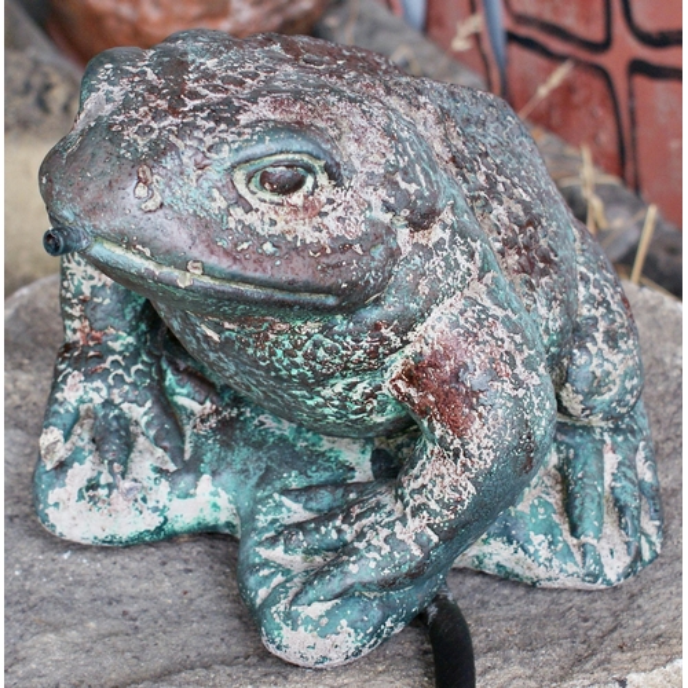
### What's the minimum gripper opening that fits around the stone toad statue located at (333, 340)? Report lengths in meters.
About 0.219 meters.

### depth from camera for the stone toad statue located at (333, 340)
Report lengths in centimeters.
About 57.9 centimeters.

